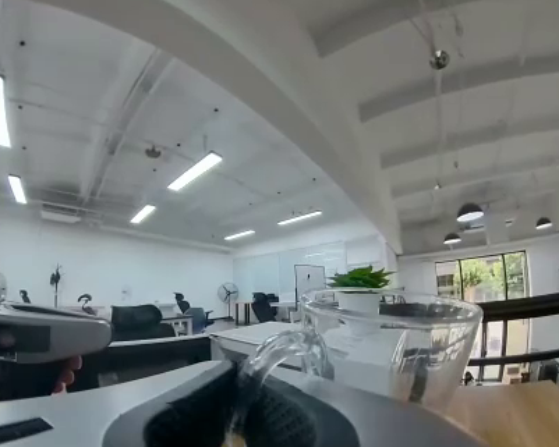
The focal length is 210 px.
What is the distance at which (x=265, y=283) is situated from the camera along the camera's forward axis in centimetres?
646.6

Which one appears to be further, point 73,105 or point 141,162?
point 141,162

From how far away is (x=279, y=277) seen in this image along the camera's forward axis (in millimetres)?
6344

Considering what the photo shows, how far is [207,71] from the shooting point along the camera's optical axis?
0.961 meters

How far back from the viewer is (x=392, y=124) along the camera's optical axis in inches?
141.15

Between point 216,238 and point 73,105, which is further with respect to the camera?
point 216,238

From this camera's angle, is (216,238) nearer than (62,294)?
No

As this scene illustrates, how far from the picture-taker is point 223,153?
409.4cm

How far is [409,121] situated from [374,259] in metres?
3.392

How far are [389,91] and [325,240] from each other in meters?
4.025

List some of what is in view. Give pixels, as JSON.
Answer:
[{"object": "clear glass cup", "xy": [400, 346]}]

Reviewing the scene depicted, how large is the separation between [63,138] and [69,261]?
3197mm

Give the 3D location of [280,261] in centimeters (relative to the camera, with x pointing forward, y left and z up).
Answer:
(645.7, -6.1, -114.9)

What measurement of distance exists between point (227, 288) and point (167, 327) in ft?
17.985

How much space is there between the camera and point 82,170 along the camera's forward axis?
10.375ft

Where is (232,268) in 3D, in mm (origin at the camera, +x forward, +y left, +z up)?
(7043, 1616, -1533)

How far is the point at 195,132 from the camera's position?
133.69 inches

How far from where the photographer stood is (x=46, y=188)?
10.270 feet
